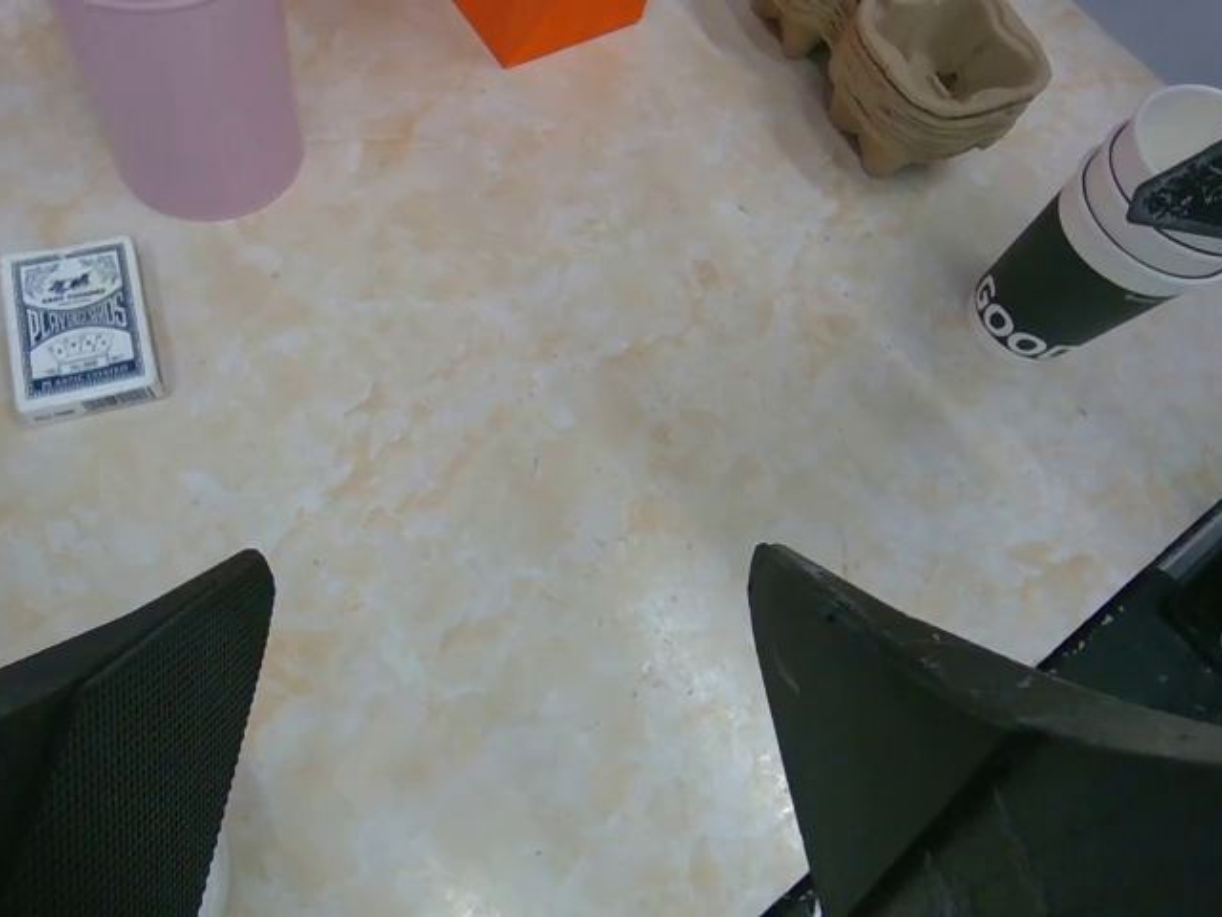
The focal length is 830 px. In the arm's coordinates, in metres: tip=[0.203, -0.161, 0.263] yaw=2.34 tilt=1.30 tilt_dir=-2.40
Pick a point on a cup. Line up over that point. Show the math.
Cup: at (1066, 287)
Spot straight below the gripper: (446, 726)
Offset right in the picture ≈ 0.314 m
Offset up in the picture ≈ 0.218 m
Picture right, in the arm's axes = (cos(yaw), sin(yaw)) = (cos(2.34), sin(2.34)) = (-0.696, 0.718)
Picture up, in the arm's axes = (-sin(yaw), cos(yaw)) = (-0.718, -0.696)
Move = offset right × picture right + offset up × picture up = 0.314 × (-0.696, 0.718) + 0.218 × (-0.718, -0.696) = (-0.375, 0.074) m
New position = tip + move = (0.203, -0.161) + (-0.375, 0.074) = (-0.172, -0.087) m
Length of the move = √((-0.375)² + 0.074²) = 0.382 m
Lined up before moving (within 0.02 m)? 0.382 ≥ 0.02, so no
